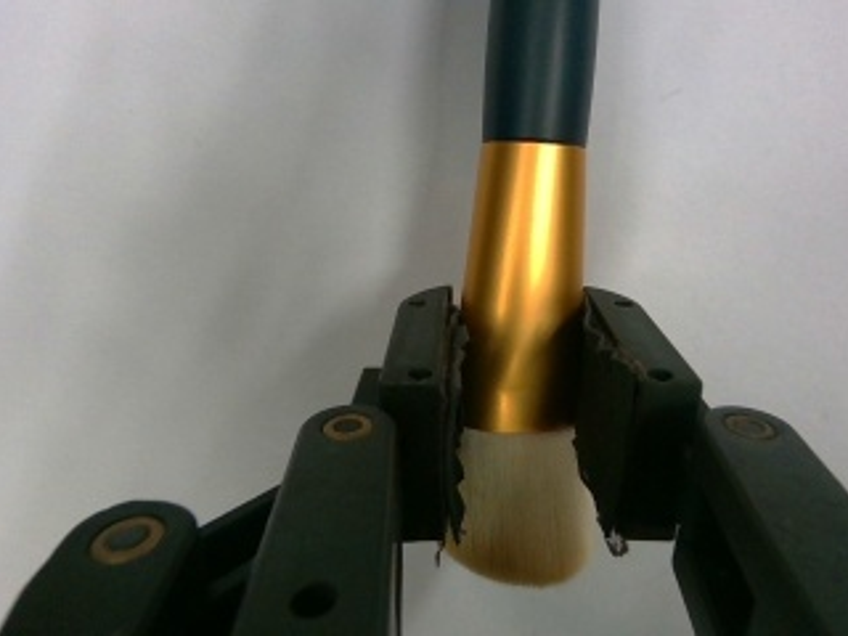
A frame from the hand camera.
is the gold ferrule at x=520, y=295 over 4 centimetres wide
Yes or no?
No

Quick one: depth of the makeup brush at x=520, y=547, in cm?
Looks like 9.5 centimetres.

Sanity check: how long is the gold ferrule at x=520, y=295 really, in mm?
Roughly 46 millimetres at its longest.

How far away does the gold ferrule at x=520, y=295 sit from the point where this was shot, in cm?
9.3 centimetres.

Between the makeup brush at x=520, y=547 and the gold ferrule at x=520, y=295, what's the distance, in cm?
Just about 4.2 centimetres.

